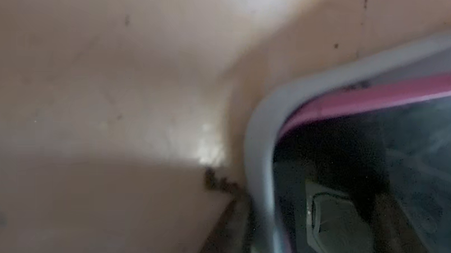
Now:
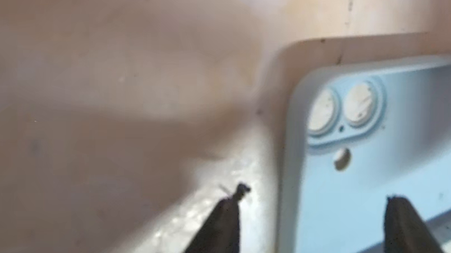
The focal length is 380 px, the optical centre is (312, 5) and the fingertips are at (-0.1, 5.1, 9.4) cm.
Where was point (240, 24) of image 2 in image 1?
[242, 39]
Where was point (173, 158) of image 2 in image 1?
[176, 203]
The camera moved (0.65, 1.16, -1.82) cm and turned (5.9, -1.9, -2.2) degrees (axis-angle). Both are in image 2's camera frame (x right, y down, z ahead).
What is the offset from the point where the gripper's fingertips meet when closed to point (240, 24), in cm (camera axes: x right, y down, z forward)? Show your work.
In image 1: (242, 39)
Lens distortion: small
With the camera's turn undone = (242, 39) rotated by (-5.9, 1.9, 2.2) degrees = (252, 76)
Shift in y = 76 - 24 = 52 px
Pixels from centre = 76 - 5 = 71 px
Depth = (focal length × move down - pixels from centre × move ahead) / shift = (380 × 1.16 - 71 × (-1.82)) / 52 = (440.8 - (-129.22)) / 52 = 570.02 / 52 = 11.0 cm
Right of the camera = (x - centre x) × depth / focal length = (240 - 312) × 11.0 / 380 = -2.1 cm
Down from the camera = (y - centre y) × depth / focal length = (24 - 5) × 11.0 / 380 = 0.6 cm
Offset = (right, down, depth) - fingertips = (-2.1, 0.6, 11.0) - (-0.1, 5.1, 9.4) = (-2.0, -4.5, 1.6) cm
Between the fingers? no
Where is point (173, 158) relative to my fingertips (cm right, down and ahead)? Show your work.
In image 1: (176, 203)
Lens distortion: small
With the camera's turn undone = (176, 203) rotated by (-5.9, 1.9, 2.2) degrees = (174, 247)
Shift in y = 247 - 158 = 89 px
Pixels from centre = 247 - 5 = 242 px
Depth = (focal length × move down - pixels from centre × move ahead) / shift = (380 × 1.16 - 242 × (-1.82)) / 89 = (440.8 - (-440.44)) / 89 = 881.24 / 89 = 9.9 cm
Right of the camera ≈ -3.6 cm
Down from the camera ≈ 3.8 cm
Offset = (right, down, depth) - fingertips = (-3.6, 3.8, 9.9) - (-0.1, 5.1, 9.4) = (-3.5, -1.3, 0.5) cm
Between the fingers? maybe
